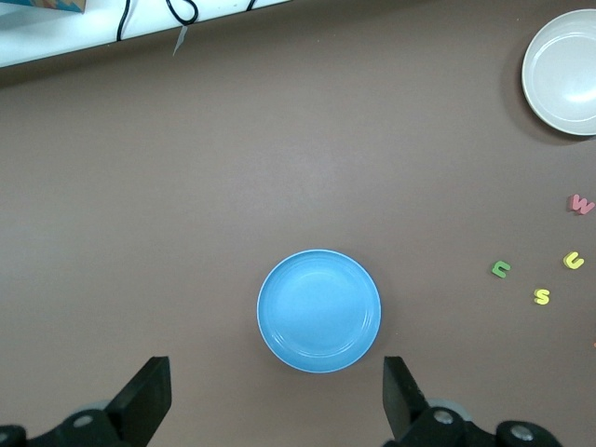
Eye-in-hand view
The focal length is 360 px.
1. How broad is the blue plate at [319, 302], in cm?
19.6
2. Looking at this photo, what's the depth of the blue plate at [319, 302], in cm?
59.1
